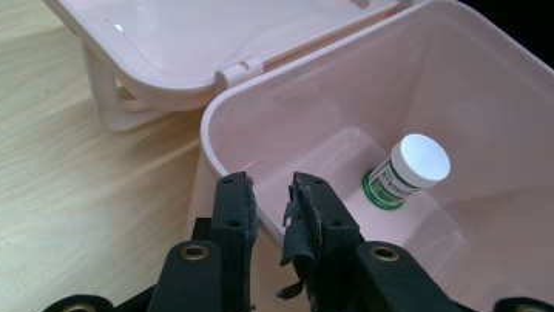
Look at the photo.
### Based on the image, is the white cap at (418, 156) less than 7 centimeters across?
Yes.

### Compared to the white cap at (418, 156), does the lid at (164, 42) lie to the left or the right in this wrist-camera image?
Left.

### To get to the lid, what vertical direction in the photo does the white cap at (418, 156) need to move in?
Up.

